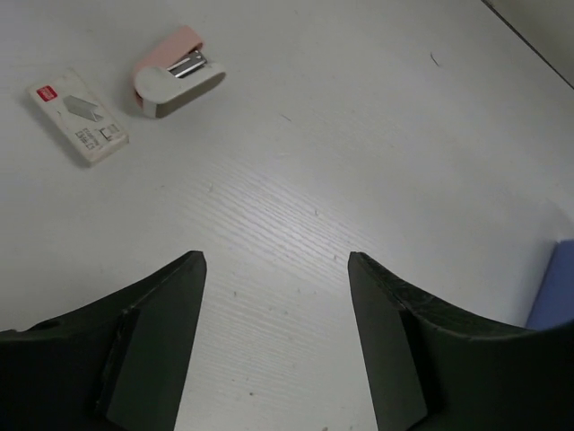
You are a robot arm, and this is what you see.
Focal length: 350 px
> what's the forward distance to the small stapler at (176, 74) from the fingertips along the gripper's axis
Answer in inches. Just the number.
5.6
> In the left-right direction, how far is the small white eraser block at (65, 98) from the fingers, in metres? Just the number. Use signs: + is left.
+0.133
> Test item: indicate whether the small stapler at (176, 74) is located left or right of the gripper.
left
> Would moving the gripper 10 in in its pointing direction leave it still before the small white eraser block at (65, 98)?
No
